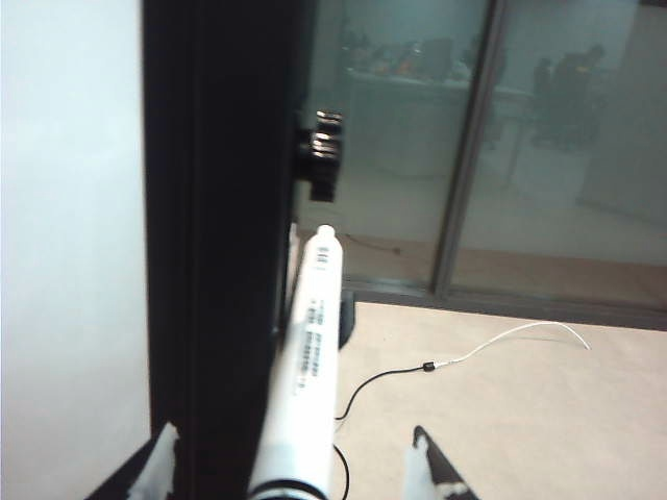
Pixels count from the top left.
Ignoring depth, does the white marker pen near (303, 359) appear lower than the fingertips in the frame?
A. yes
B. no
B. no
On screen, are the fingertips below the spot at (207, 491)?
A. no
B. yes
A. no
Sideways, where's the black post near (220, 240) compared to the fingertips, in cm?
Left by 1.9 cm.
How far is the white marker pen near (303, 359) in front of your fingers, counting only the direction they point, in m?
0.019 m.
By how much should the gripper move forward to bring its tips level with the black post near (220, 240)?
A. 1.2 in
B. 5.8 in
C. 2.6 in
A. 1.2 in
